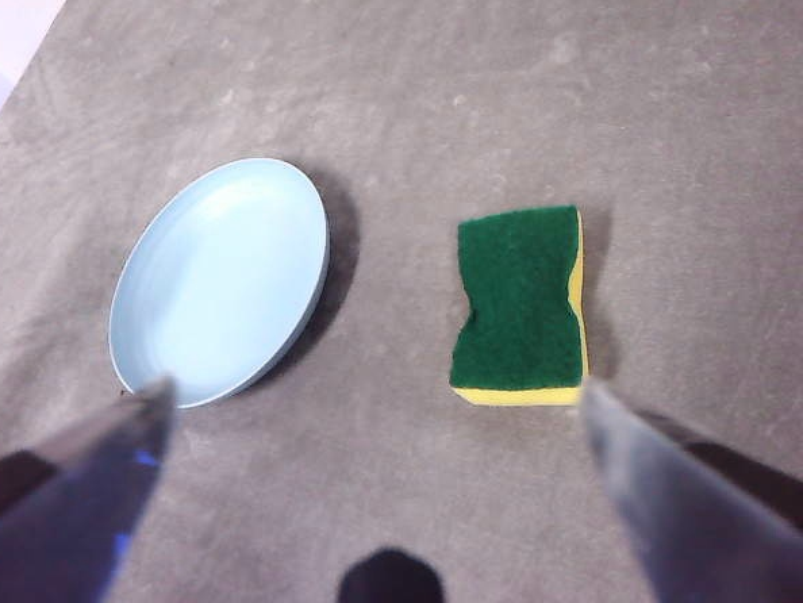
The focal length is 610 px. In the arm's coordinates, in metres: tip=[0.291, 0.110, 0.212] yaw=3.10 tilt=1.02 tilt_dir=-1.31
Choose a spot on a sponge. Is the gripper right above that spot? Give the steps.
Sponge: pixel (519, 353)
Spot straight below the gripper: (565, 548)
Error right in the picture ≈ -0.001 m
Error up in the picture ≈ 0.084 m
Picture right, in the arm's axes = (cos(yaw), sin(yaw)) = (cos(3.10), sin(3.10)) = (-0.999, 0.042)
Picture up, in the arm's axes = (-sin(yaw), cos(yaw)) = (-0.042, -0.999)
Move = error right × picture right + error up × picture up = -0.001 × (-0.999, 0.042) + 0.084 × (-0.042, -0.999) = (-0.003, -0.084) m
New position = tip + move = (0.291, 0.110) + (-0.003, -0.084) = (0.288, 0.026) m
Length of the move = √((-0.003)² + (-0.084)²) = 0.084 m
Lined up (within 0.02 m)? 0.084 ≥ 0.02, so no
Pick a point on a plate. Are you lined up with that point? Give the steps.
Plate: pixel (222, 279)
Spot straight below the gripper: (565, 548)
Error right in the picture ≈ -0.228 m
Error up in the picture ≈ 0.206 m
Picture right, in the arm's axes = (cos(yaw), sin(yaw)) = (cos(3.10), sin(3.10)) = (-0.999, 0.042)
Picture up, in the arm's axes = (-sin(yaw), cos(yaw)) = (-0.042, -0.999)
Move = error right × picture right + error up × picture up = -0.228 × (-0.999, 0.042) + 0.206 × (-0.042, -0.999) = (0.219, -0.215) m
New position = tip + move = (0.291, 0.110) + (0.219, -0.215) = (0.510, -0.105) m
Length of the move = √(0.219² + (-0.215)²) = 0.307 m
Lined up (within 0.02 m)? 0.307 ≥ 0.02, so no
